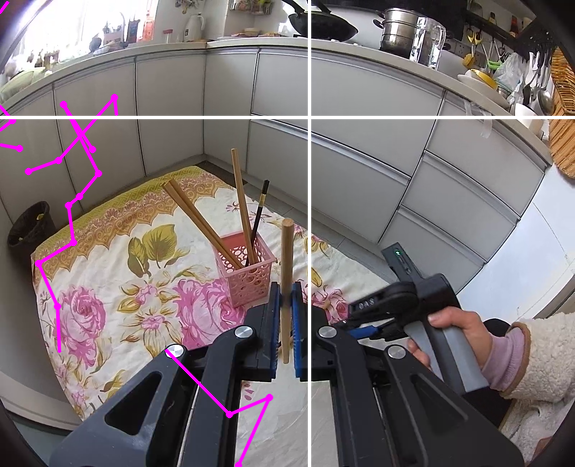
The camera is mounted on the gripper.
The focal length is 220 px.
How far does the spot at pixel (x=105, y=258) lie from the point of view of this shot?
approximately 35.3 centimetres
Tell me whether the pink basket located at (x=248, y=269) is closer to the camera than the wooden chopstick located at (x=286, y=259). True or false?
false
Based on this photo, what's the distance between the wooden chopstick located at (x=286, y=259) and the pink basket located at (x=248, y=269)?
approximately 18.1 centimetres
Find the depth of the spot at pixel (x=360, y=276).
approximately 43.4 centimetres
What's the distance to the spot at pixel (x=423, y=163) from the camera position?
approximately 58.9 centimetres
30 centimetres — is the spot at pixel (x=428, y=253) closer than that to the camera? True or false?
false
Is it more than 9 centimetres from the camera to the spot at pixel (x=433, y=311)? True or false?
true
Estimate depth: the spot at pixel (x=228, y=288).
approximately 31.5 centimetres
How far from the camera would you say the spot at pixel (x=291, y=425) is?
approximately 22.1 centimetres
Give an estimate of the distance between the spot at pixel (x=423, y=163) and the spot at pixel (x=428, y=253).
approximately 34.7 centimetres
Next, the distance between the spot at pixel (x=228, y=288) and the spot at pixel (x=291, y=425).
approximately 22.7 centimetres
